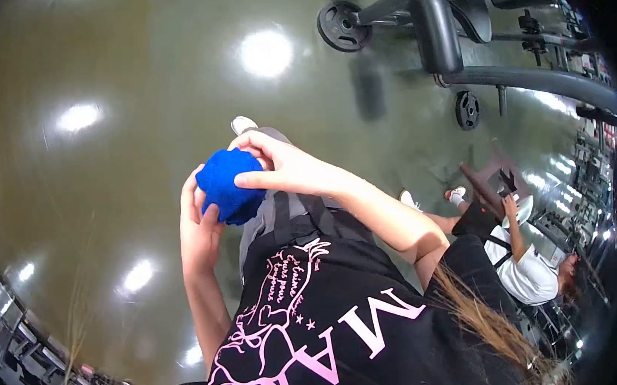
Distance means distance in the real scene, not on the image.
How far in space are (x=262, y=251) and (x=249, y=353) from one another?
20.6 cm

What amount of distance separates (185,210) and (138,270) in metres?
1.632

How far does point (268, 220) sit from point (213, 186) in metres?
0.234

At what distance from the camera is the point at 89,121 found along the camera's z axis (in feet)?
2.758

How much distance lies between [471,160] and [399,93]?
39.13 inches

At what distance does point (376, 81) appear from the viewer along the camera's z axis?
116.7cm

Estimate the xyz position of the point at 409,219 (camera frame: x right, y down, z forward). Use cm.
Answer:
(13.8, 3.5, 28.9)

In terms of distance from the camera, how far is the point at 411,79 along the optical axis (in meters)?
1.198

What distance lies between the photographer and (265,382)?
0.151 m

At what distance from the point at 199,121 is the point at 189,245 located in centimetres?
98.2

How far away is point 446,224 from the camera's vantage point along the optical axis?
3.876 ft

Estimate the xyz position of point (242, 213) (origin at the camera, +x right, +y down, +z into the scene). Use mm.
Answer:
(-78, 26, 265)

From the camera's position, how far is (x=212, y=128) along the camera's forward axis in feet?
3.518

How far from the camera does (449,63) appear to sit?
47.3 centimetres

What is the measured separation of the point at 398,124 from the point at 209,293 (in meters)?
1.404

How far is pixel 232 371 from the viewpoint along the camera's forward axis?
0.541 ft

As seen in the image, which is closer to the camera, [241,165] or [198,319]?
[241,165]

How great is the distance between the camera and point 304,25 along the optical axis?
3.116 feet

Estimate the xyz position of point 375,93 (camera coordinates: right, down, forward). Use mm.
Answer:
(400, -572, 1211)
